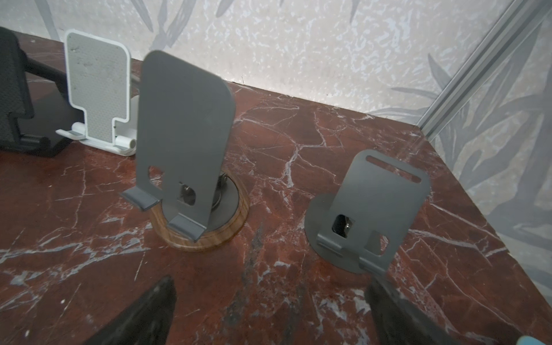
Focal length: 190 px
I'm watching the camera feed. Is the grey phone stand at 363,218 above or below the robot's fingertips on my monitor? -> In the photo, the grey phone stand at 363,218 is above the robot's fingertips.
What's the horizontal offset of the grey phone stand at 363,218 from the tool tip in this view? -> Close to 7.8 cm to the right.
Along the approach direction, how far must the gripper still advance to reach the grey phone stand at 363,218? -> Close to 6.2 cm.
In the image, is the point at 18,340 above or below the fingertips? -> The point at 18,340 appears below the fingertips in the image.
